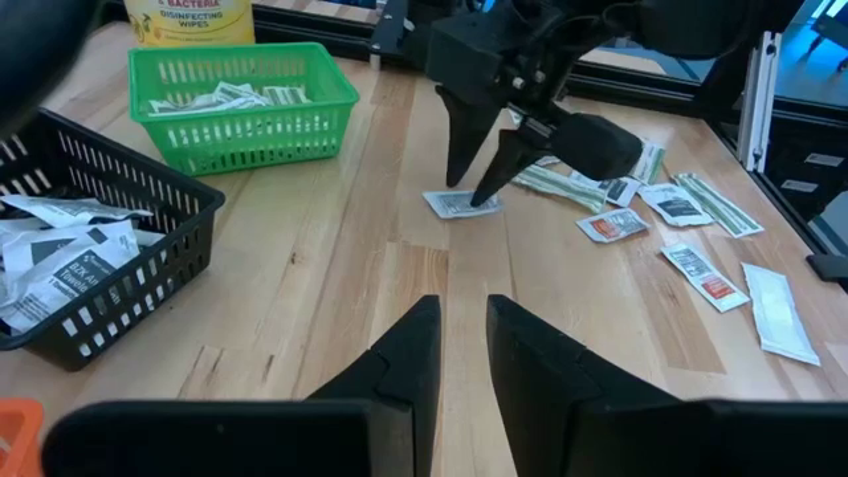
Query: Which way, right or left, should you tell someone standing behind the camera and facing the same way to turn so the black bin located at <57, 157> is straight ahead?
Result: Left
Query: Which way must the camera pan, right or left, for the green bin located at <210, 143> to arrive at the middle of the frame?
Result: Left
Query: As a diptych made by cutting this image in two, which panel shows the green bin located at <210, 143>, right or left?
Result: Left
